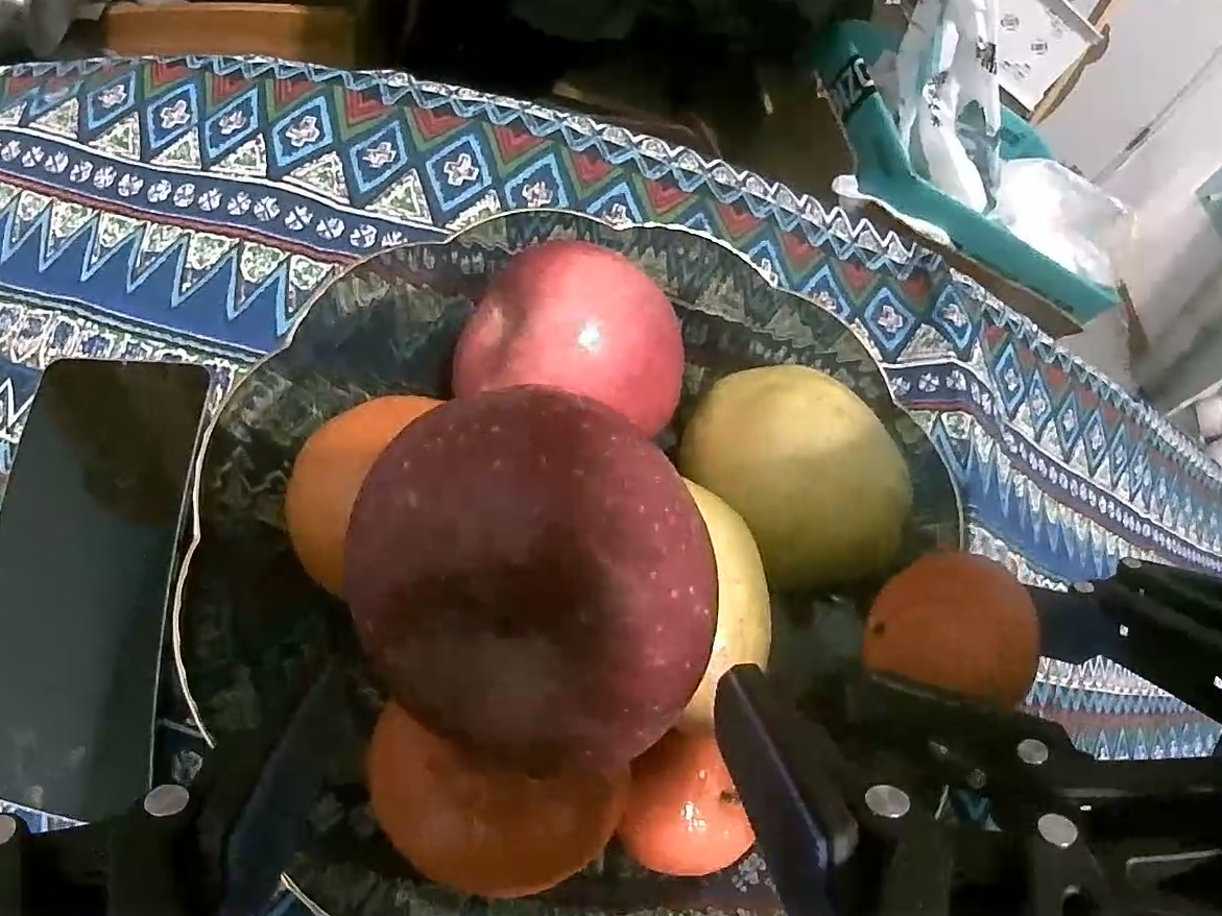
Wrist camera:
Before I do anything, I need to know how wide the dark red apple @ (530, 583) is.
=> 6.3cm
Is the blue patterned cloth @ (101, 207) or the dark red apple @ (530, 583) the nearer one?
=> the dark red apple
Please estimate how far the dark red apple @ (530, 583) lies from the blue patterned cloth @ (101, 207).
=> 25.7cm
